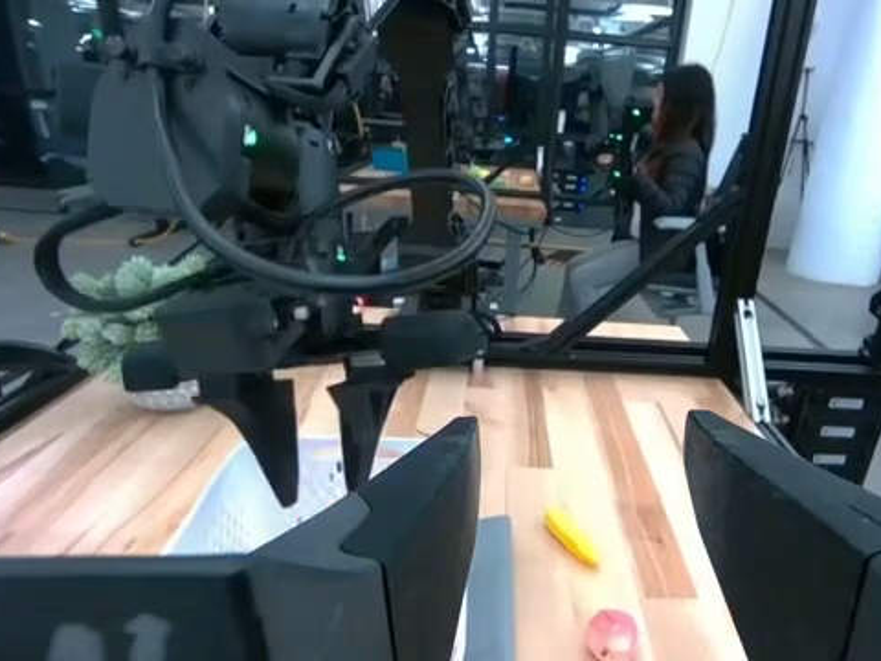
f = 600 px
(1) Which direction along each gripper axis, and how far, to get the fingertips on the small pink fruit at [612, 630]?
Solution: right by 4.0 centimetres; down by 22.7 centimetres; forward by 17.3 centimetres
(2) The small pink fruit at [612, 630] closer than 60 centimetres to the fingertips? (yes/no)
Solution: yes
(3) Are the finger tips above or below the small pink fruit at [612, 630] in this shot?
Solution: above
